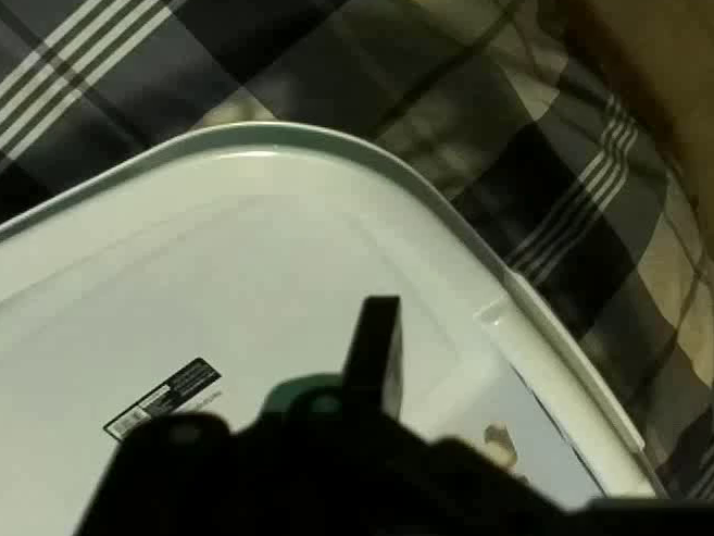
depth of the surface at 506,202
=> The camera is separated from the surface at 506,202 by 58.0 cm.
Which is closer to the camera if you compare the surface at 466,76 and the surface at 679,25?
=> From the camera's viewpoint, the closer of the surface at 466,76 and the surface at 679,25 is the surface at 466,76.
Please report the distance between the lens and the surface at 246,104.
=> The surface at 246,104 lies at roughly 54.0 cm from the camera.
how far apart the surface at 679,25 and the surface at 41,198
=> As the crow flies, the surface at 679,25 to the surface at 41,198 is 99.1 cm.
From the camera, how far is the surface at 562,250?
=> The camera sees the surface at 562,250 at a depth of 60.2 cm.
